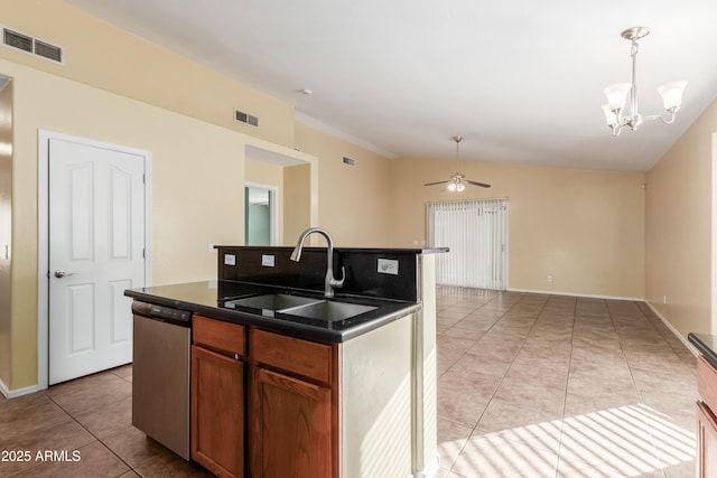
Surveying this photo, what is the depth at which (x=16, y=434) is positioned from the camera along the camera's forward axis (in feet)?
7.14

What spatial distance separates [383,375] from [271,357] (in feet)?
1.58

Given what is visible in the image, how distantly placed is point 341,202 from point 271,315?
6.13 metres

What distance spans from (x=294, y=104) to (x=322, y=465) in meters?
5.20

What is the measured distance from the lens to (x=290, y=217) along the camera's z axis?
6047 millimetres

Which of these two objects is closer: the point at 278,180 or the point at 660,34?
the point at 660,34

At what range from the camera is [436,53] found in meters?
3.02

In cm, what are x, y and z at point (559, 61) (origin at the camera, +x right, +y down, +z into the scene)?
(158, -140, 276)

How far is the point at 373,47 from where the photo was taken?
3170 mm

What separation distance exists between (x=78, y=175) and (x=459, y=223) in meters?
7.43

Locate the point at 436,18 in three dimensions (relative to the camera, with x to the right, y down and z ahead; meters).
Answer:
(0.56, -1.58, 2.52)

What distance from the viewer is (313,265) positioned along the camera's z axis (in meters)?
2.18

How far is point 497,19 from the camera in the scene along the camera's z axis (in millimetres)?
2393

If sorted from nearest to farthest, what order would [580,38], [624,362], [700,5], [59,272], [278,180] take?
[700,5]
[580,38]
[59,272]
[624,362]
[278,180]

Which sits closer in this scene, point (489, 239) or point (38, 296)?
point (38, 296)

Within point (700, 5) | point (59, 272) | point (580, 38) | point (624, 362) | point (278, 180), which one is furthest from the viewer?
point (278, 180)

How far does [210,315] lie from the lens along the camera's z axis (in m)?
1.68

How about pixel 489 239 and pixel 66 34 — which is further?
pixel 489 239

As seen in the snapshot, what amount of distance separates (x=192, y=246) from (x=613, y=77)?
439 cm

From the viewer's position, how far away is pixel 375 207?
8.86 m

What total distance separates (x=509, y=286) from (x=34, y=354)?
7892 millimetres

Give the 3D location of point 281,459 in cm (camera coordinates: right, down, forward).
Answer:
(-31, 90, 143)

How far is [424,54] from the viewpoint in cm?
309
